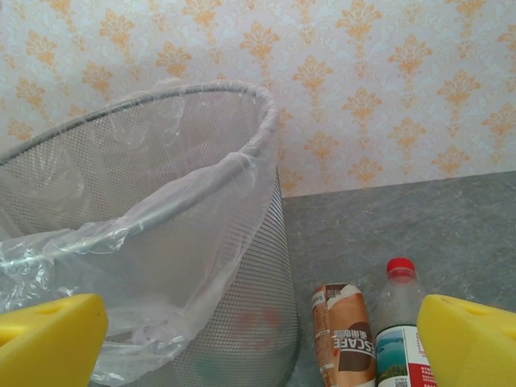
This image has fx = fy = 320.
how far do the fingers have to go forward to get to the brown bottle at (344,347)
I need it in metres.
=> Something like 0.135 m.
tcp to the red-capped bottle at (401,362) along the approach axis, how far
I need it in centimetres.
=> 11.2 cm in the pointing direction.
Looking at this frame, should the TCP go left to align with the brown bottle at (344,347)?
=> No
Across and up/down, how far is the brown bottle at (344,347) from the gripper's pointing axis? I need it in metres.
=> To line the gripper up with the brown bottle at (344,347) in its own frame, it should move 0.079 m right and 0.192 m down.
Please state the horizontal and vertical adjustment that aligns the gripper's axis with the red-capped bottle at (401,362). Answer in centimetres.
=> The in-plane displacement from the gripper axis to the red-capped bottle at (401,362) amounts to 12.3 cm right and 18.3 cm down.
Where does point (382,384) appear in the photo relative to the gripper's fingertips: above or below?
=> Point (382,384) appears below the gripper's fingertips in the photo.
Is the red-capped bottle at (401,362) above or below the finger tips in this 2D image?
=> The red-capped bottle at (401,362) appears below the finger tips in the 2D image.
